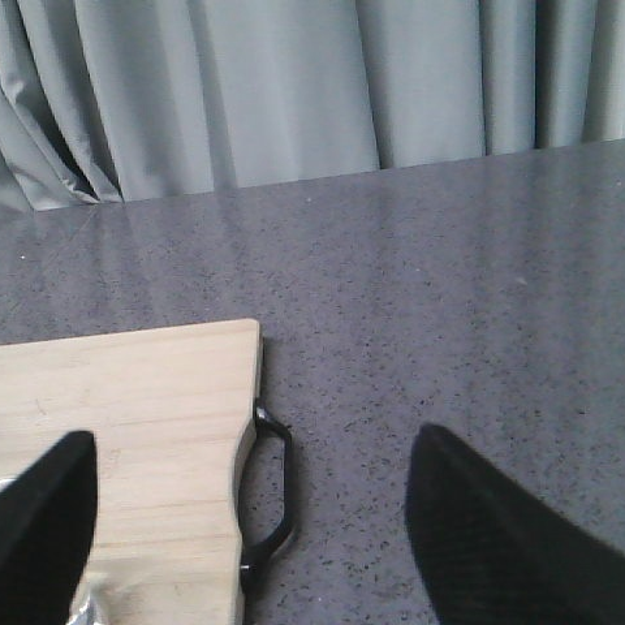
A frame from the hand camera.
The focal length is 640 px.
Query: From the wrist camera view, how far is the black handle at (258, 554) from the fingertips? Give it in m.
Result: 0.16 m
